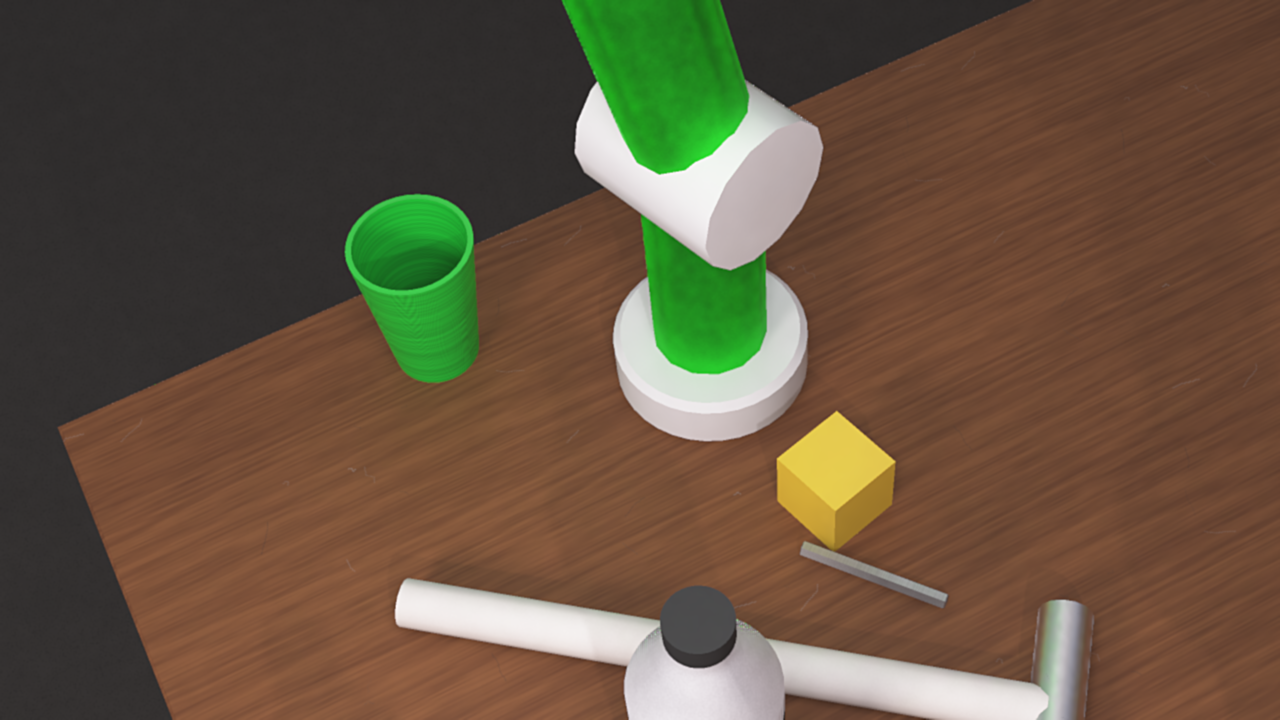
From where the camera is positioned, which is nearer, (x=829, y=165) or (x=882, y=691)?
(x=882, y=691)

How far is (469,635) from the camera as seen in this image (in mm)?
926

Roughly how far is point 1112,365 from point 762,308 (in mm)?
202

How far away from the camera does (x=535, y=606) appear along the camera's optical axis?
0.92m

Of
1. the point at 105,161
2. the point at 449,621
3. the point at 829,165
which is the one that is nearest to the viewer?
the point at 449,621

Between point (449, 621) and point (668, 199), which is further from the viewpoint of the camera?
point (449, 621)

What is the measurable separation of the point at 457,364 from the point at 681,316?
0.15 metres

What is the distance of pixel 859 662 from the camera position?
0.89 metres

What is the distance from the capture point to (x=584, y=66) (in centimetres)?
223.8

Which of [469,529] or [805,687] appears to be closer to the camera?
[805,687]

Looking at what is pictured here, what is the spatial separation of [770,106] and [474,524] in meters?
0.28

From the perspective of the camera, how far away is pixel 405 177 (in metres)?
2.15

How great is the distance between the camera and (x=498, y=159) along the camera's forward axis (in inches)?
85.06

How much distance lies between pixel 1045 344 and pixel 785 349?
15.1 cm

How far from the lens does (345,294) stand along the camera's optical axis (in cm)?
205.9

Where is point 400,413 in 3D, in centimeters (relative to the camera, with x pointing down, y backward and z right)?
(3.0, -102.5, -13.4)

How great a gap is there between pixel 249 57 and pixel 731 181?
1.58 meters

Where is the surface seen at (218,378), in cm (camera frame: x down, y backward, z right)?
(1.1, -104.8, -24.1)

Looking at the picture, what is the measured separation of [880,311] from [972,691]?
0.820 feet

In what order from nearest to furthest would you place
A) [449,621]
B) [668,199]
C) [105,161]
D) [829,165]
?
1. [668,199]
2. [449,621]
3. [829,165]
4. [105,161]

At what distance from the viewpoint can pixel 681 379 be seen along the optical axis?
98.2 centimetres

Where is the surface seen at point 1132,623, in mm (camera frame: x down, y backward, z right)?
(132, -920, 247)

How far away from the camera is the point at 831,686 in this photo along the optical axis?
2.916 feet
